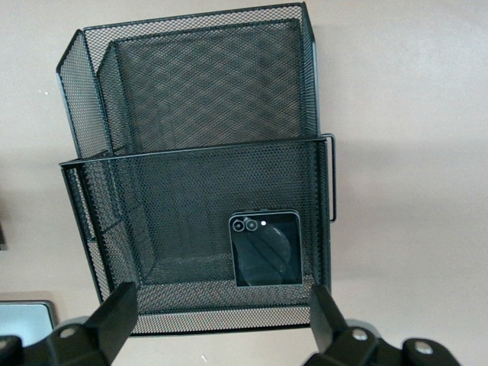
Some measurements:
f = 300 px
Query: hmm, the phone at (264, 235)... left of my hand or right?
Result: right
Query: how far till the fingertips are even with the phone at (264, 235)
Give it in inches. Digits only.
Result: 5
